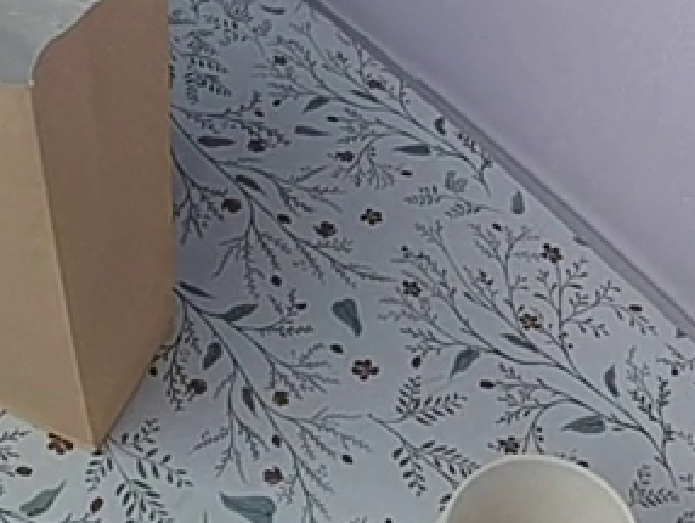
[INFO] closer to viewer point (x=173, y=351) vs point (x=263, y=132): Point (x=173, y=351).
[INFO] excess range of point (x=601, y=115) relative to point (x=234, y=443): 13.7 cm.
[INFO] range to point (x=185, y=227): 60.6 cm.
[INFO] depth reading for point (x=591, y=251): 65.3 cm.
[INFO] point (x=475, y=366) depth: 56.0 cm.
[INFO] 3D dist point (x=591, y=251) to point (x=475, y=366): 16.4 cm.
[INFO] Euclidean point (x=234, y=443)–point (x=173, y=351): 7.9 cm.
